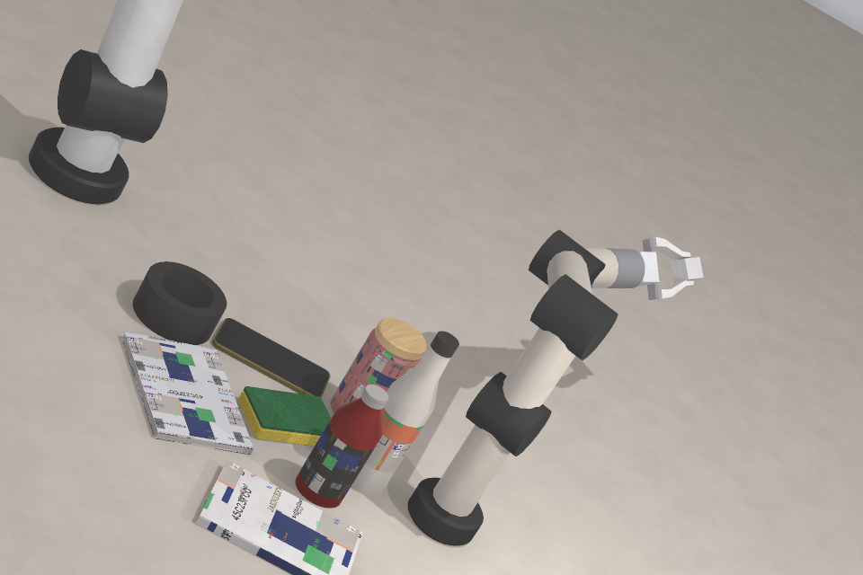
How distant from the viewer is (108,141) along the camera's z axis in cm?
269.4

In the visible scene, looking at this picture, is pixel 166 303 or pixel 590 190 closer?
pixel 166 303

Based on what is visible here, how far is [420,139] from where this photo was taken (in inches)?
134.66

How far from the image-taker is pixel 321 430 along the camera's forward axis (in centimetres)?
249.6

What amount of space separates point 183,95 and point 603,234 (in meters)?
0.797

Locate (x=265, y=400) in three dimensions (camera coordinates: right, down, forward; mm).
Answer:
(-206, 140, 2491)

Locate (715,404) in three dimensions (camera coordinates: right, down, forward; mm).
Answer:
(445, 184, 3148)

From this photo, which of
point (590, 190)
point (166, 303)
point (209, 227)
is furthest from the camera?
point (590, 190)

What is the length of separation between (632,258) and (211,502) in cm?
75.6

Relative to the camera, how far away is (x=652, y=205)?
3.688 meters

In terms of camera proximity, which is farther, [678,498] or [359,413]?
[678,498]

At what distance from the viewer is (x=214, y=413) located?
2.439 meters

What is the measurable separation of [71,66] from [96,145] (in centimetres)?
11.2

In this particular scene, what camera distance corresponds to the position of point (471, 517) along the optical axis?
2.483m

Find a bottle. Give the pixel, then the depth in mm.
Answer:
[405, 414], 2415 mm

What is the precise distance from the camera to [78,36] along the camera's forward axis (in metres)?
3.108

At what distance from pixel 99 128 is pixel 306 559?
28.05 inches

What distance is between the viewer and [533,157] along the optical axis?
3.598 m
